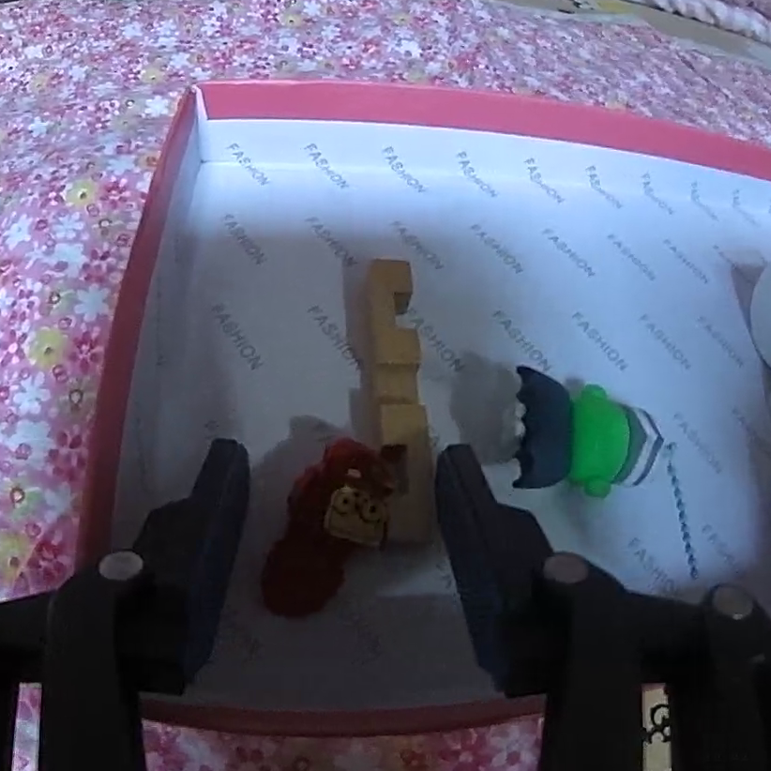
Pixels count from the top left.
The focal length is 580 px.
The true width of the small red figurine is 1.8 centimetres.
